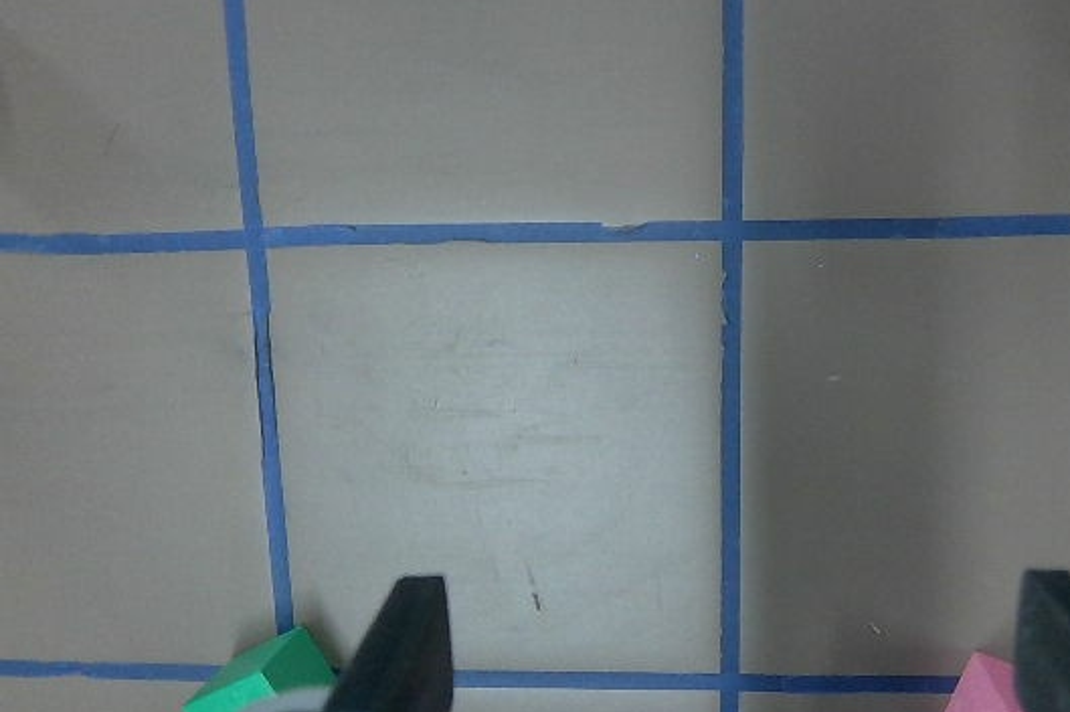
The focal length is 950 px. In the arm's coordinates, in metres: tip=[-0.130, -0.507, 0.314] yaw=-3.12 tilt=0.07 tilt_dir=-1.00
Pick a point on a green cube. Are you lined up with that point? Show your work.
Green cube: pixel (286, 664)
Where the gripper would land: (724, 345)
Gap right in the picture ≈ -0.229 m
Gap up in the picture ≈ -0.160 m
Picture right, in the arm's axes = (cos(yaw), sin(yaw)) = (cos(-3.12), sin(-3.12)) = (-1.000, -0.022)
Picture up, in the arm's axes = (-sin(yaw), cos(yaw)) = (0.022, -1.000)
Move = gap right * picture right + gap up * picture up = -0.229 * (-1.000, -0.022) + (-0.160) * (0.022, -1.000) = (0.225, 0.165) m
New position = tip + move = (-0.130, -0.507) + (0.225, 0.165) = (0.095, -0.342) m
Length of the move = sqrt(0.225^2 + 0.165^2) = 0.279 m
Lined up (within 0.02 m)? 0.279 >= 0.02, so no
